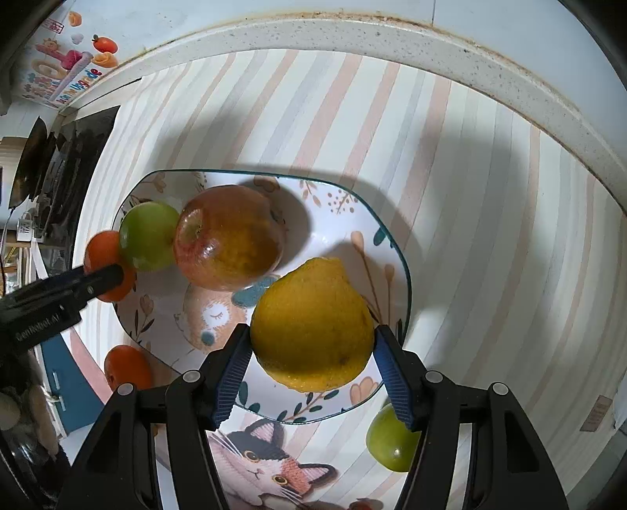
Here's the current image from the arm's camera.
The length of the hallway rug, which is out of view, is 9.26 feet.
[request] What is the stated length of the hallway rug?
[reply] 9.26 feet
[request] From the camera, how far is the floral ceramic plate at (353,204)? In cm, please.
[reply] 13.1
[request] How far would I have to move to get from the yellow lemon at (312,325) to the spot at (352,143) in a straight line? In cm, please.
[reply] 13.1
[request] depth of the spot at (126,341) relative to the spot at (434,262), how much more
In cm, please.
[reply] 7.3
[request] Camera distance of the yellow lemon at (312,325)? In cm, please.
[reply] 9.8
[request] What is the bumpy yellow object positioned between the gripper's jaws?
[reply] A lemon
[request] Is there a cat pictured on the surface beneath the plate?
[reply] Yes, a cat is pictured on the surface.
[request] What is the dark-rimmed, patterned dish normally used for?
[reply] Serving or holding food
